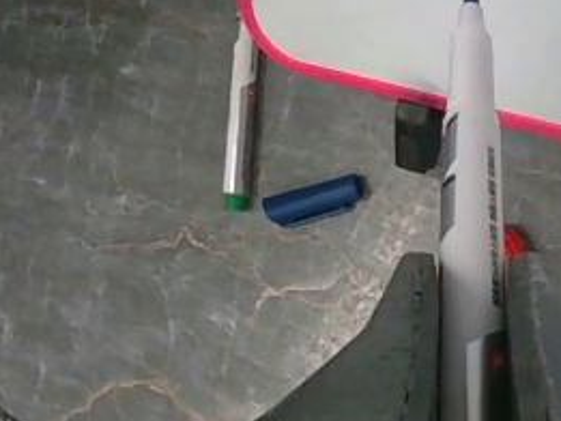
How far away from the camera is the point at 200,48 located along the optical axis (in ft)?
1.411

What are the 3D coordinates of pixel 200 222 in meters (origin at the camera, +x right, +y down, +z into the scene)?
(-0.032, 0.005, 0.424)

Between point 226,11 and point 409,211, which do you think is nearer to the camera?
point 409,211

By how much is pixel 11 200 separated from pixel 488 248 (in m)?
0.369

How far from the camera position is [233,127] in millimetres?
410

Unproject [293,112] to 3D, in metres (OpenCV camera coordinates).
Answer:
(0.007, -0.042, 0.409)

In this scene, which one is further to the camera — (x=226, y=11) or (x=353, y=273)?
(x=226, y=11)

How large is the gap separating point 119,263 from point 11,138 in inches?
3.25

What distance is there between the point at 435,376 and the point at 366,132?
12.26 inches

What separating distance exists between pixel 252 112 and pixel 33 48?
0.120 meters

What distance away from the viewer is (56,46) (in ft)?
1.513

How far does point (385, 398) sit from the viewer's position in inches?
3.28

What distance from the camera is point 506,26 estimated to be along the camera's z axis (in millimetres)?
321

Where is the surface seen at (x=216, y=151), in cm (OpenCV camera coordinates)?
(-2.6, -2.6, 42.4)

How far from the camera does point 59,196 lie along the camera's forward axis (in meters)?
0.455

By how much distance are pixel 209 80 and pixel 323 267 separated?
10.0cm

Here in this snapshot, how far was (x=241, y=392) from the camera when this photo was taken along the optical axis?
41.1 centimetres

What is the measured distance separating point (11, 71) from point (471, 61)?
34.5 cm

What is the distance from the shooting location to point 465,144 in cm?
15.1

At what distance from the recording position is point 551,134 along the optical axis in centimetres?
34.0

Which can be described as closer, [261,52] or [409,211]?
[409,211]
